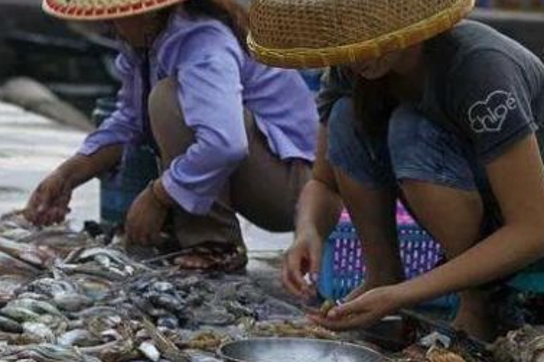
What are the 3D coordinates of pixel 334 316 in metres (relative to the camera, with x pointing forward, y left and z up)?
(3.83, -0.16, -0.36)

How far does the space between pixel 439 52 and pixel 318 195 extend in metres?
0.79

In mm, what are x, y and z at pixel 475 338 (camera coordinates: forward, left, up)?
(4102, -578, -447)

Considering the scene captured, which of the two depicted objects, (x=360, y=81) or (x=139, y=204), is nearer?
(x=360, y=81)

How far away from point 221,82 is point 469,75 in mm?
1331

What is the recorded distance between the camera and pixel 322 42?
3703 millimetres

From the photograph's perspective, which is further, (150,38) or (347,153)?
(150,38)

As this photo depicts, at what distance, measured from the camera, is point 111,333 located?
4060 millimetres

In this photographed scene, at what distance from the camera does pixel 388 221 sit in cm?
437

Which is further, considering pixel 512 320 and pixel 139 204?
pixel 139 204

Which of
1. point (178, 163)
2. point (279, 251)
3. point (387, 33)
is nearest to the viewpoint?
point (387, 33)

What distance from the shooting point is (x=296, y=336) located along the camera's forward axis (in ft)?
13.1

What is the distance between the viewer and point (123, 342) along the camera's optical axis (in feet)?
13.1

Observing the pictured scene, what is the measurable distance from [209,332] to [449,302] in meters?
1.04

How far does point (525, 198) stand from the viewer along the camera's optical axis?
377 centimetres

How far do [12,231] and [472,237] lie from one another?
2.18 m

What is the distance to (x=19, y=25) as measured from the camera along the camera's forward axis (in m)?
27.7

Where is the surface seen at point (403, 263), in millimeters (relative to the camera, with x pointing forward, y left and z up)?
(4697, -427, -267)

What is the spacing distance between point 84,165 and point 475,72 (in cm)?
221

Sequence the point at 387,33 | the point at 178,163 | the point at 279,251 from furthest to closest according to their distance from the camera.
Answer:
the point at 279,251 → the point at 178,163 → the point at 387,33

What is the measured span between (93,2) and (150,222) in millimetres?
805

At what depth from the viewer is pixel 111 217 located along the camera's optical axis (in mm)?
6014

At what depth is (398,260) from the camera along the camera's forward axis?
4.44 metres
